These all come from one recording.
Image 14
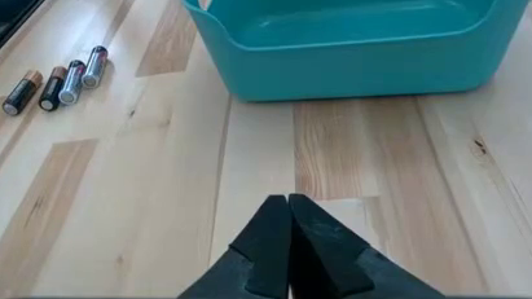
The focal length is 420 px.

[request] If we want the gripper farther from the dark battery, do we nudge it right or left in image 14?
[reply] right
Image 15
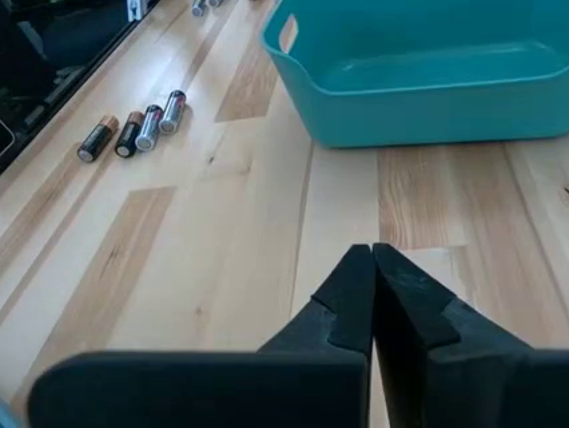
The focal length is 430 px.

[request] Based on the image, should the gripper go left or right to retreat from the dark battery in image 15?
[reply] right
